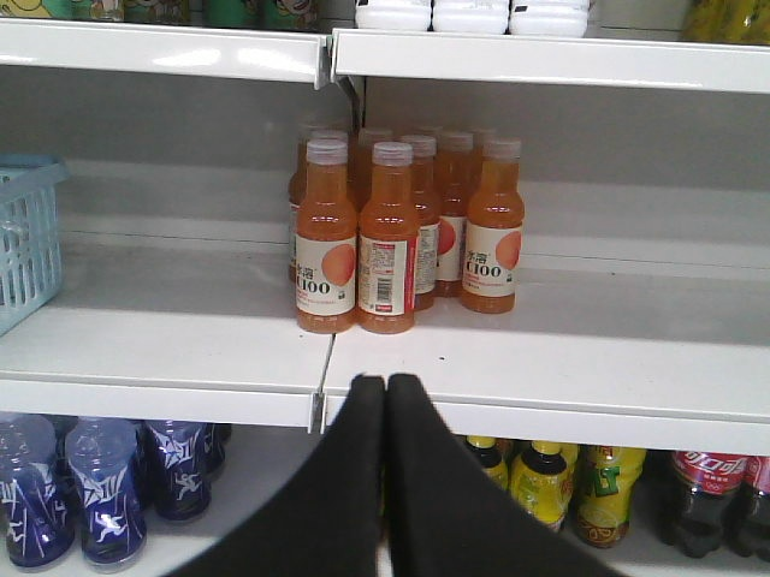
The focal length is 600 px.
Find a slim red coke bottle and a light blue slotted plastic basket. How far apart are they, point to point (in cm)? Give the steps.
Slim red coke bottle: pixel (706, 483), depth ≈ 70.6 cm
Light blue slotted plastic basket: pixel (30, 255), depth ≈ 61.9 cm
Gap in the image plane ≈ 78.9 cm
Depth gap = 70.6 - 61.9 = 8.7 cm
Straight-line distance = √(gap in the image plane² + depth gap²) = √(78.9² + 8.7²) = 79.4 cm
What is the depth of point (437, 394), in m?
0.534
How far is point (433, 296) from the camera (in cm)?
72.9
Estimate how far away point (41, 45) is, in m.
0.420
